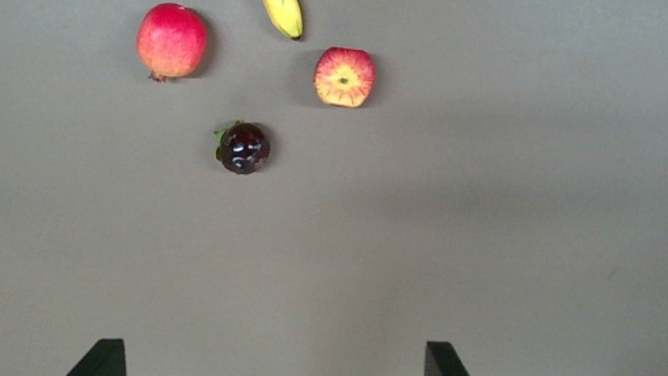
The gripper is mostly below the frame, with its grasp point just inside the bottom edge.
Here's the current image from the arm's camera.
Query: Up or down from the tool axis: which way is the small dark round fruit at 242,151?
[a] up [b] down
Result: a
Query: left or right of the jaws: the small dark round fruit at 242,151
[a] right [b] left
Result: b
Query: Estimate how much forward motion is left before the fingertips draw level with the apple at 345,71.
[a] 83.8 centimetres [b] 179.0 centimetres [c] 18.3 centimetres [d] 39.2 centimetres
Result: d
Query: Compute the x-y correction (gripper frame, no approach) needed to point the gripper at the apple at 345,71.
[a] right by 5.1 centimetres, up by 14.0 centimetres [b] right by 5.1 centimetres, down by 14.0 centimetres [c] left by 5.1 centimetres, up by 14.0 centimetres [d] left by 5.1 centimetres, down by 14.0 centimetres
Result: a
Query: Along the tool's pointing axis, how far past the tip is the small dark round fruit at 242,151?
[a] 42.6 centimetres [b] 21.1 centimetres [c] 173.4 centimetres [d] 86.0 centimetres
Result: a
